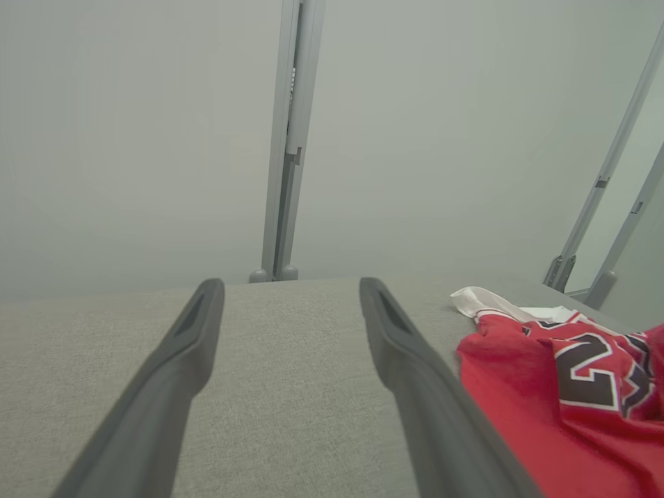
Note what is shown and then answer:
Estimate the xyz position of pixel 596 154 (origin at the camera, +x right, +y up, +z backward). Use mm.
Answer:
(754, 272, -1042)

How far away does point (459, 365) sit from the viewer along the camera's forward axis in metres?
0.32

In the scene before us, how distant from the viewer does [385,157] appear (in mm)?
752

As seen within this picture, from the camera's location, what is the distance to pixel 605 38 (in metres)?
0.87

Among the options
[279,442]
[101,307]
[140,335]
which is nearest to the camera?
[279,442]

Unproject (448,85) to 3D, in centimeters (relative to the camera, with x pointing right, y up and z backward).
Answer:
(24.1, 34.0, -74.6)

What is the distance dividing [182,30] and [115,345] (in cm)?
47.3

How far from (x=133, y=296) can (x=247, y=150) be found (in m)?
0.35

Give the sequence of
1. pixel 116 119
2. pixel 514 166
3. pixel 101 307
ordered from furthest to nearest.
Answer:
pixel 514 166
pixel 116 119
pixel 101 307

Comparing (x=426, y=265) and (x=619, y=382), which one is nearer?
(x=619, y=382)

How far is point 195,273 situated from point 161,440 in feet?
2.13

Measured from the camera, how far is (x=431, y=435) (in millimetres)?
63

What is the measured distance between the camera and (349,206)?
765 mm

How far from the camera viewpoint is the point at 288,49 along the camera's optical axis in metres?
0.58

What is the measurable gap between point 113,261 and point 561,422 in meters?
0.66

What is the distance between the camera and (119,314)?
31.4cm

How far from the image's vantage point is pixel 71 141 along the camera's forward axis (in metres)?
0.48

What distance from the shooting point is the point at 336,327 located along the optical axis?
346 millimetres

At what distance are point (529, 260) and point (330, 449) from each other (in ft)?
3.63

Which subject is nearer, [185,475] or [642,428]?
[185,475]

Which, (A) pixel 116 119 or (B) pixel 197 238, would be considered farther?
(B) pixel 197 238

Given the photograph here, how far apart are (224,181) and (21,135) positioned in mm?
309

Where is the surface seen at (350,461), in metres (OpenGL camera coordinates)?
(0.011, -0.134, -0.209)
